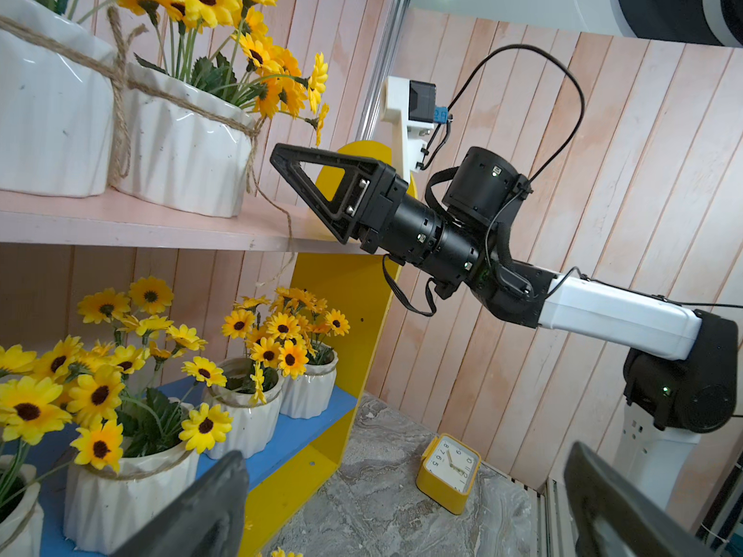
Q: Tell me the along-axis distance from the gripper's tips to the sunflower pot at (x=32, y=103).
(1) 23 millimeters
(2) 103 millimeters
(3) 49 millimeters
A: 2
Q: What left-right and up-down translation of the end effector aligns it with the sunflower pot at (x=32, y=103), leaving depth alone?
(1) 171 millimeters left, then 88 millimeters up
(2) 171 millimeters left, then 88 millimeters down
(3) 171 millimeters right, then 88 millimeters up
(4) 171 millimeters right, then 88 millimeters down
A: 1
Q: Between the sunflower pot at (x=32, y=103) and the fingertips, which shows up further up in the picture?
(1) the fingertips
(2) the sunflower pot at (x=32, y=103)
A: 2
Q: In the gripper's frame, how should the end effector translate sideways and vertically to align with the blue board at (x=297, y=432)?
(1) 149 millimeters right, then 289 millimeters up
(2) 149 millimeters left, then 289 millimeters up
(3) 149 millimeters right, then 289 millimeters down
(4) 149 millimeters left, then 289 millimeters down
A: 4
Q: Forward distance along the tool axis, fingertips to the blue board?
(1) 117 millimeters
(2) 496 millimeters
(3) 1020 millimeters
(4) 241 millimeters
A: 4
